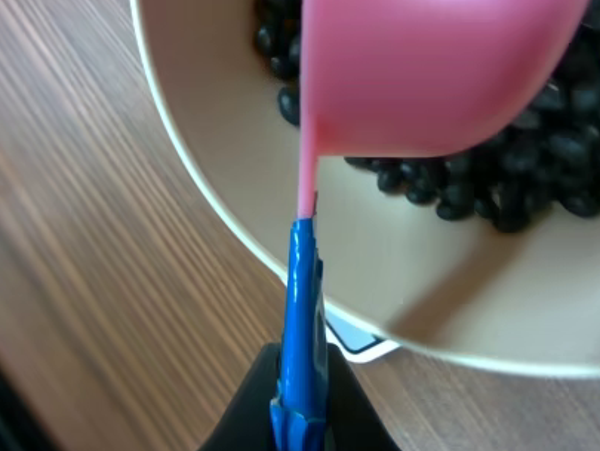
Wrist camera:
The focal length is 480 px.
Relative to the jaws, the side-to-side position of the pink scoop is 0.023 metres to the right.
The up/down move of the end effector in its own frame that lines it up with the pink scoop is 0.066 metres up.
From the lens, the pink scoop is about 0.077 metres away.
